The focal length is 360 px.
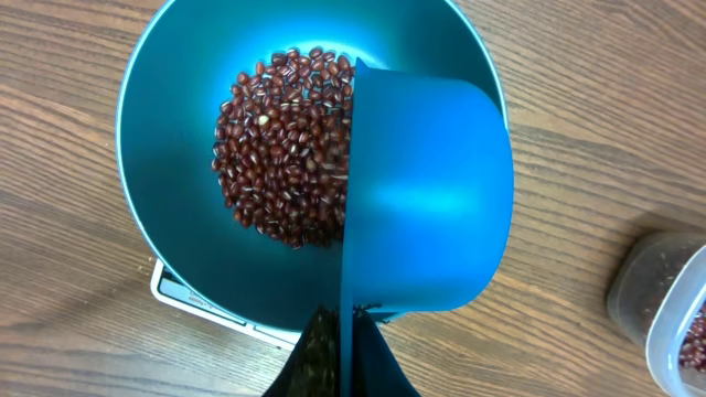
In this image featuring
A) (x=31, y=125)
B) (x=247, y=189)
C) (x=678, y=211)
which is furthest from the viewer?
(x=678, y=211)

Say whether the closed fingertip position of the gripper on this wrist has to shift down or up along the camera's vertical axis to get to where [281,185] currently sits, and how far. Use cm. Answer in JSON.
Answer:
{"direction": "up", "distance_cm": 4.1}

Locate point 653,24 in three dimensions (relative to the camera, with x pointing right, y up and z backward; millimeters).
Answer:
(211, 120, -247)

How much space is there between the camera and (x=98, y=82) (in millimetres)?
242

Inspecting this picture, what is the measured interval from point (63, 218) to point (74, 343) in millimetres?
100

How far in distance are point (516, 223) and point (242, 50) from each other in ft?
0.73

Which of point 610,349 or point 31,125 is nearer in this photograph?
point 31,125

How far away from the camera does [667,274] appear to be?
0.23 metres

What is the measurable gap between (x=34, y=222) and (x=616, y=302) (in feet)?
1.42

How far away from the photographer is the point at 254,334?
0.26 metres

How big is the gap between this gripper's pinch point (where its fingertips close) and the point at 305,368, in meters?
0.03

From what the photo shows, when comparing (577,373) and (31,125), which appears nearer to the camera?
(31,125)

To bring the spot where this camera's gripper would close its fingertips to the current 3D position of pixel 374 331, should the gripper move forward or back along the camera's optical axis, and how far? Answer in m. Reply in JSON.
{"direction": "back", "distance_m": 0.018}

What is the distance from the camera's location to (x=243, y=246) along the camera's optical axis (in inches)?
8.03

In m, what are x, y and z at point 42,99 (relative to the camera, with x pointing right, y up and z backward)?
(-0.211, 0.067, -0.243)

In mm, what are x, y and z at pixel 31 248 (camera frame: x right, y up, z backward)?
(-235, -38, -261)

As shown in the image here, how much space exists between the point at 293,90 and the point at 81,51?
158 millimetres

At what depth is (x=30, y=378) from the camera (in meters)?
0.28

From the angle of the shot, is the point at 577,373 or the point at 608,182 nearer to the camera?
the point at 608,182

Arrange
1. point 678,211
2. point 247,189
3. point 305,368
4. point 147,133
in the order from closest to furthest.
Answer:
1. point 305,368
2. point 147,133
3. point 247,189
4. point 678,211

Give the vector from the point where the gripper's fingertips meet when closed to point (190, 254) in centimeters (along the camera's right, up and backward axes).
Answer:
(-7.7, 0.7, -7.8)

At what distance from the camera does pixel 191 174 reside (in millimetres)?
190

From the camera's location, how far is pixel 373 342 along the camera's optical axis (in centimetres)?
7.2

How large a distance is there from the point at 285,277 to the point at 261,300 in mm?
24

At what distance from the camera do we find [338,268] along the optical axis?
8.21 inches

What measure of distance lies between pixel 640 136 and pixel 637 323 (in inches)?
5.25

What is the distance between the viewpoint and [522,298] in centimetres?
27.9
